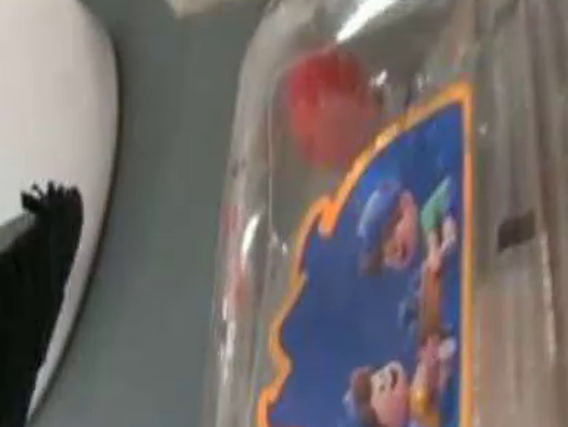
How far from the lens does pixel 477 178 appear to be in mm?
130

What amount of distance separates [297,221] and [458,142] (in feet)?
0.148

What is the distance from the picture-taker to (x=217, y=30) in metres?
0.295

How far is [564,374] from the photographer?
111 mm

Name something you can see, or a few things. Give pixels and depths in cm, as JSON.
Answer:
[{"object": "tray", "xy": [436, 301], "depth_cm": 12.9}]

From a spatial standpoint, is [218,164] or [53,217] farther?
[218,164]

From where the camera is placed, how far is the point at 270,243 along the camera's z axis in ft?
0.566

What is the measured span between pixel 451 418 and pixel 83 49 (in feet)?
0.877

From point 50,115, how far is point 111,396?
96 mm

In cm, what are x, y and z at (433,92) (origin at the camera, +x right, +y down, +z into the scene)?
(3.1, -1.9, 14.6)

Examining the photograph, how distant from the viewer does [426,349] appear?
128 millimetres

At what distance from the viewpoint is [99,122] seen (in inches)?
13.23

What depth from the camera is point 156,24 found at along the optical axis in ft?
1.121

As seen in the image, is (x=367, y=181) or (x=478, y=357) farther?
(x=367, y=181)

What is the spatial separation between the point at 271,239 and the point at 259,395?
0.096 feet

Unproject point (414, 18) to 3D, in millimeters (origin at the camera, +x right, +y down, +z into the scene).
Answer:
(30, -33, 161)

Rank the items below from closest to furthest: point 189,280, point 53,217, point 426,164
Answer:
point 53,217 → point 426,164 → point 189,280

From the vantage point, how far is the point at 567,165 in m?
0.119
